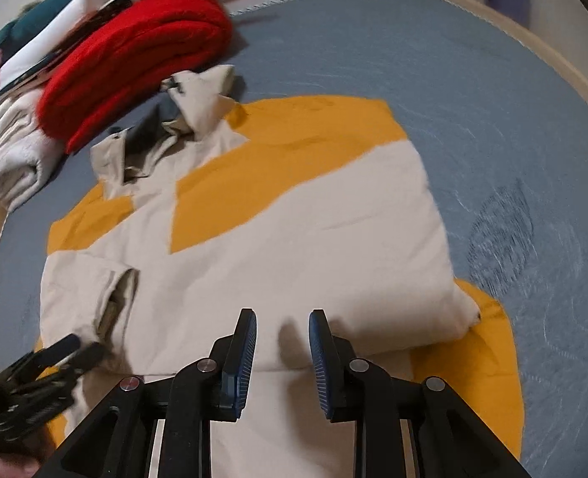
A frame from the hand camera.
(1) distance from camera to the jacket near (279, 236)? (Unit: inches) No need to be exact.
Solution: about 7 in
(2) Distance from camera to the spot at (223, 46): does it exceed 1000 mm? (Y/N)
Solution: N
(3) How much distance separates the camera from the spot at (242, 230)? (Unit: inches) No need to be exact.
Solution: about 8 in
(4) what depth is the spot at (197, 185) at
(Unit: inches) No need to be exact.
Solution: about 9 in
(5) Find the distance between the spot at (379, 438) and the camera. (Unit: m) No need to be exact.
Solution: about 0.05 m
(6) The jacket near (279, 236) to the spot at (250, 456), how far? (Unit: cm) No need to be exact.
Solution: about 17 cm
